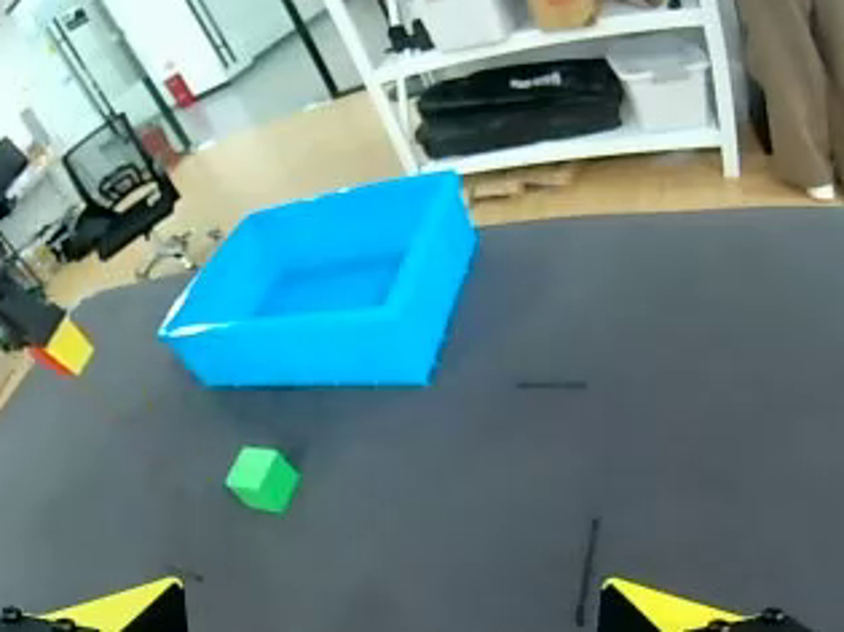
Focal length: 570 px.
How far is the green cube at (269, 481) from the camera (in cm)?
37.4
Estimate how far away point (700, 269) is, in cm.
35.6
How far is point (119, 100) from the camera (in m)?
3.569
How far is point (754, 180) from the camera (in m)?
1.441
